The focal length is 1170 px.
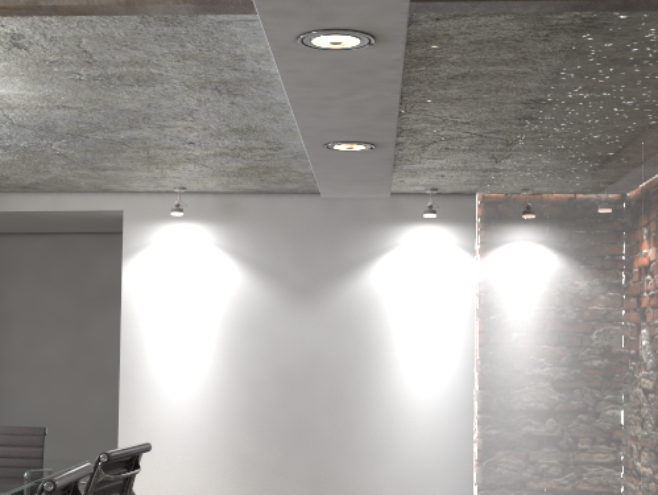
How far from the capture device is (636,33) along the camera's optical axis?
2.81m

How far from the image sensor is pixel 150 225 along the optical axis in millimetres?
7242

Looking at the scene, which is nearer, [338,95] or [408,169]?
[338,95]

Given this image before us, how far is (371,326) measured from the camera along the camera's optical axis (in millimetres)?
7135

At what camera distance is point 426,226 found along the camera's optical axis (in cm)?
718

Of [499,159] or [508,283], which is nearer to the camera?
[508,283]

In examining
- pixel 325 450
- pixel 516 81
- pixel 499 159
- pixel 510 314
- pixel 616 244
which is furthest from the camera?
pixel 325 450

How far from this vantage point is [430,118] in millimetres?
4856

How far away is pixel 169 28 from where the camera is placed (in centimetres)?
352

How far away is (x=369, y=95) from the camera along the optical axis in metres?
3.79

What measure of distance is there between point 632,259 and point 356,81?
45.0 inches

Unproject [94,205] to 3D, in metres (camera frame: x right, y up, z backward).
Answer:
(-1.47, 0.26, -7.27)

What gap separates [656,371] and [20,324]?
677 cm

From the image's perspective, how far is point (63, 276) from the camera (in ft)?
28.3

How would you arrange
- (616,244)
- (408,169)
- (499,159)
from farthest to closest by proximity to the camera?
(408,169) → (499,159) → (616,244)

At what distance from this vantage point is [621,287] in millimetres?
2907

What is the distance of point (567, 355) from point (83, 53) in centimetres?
183

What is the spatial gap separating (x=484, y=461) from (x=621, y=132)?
12.1 feet

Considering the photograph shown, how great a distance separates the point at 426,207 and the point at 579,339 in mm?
3741

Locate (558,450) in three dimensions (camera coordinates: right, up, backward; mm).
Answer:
(748, -664, -3833)

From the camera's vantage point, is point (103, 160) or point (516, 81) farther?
point (103, 160)

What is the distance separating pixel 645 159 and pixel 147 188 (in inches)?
188

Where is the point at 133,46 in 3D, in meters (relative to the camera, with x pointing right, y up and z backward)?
(-0.62, 0.64, -3.74)
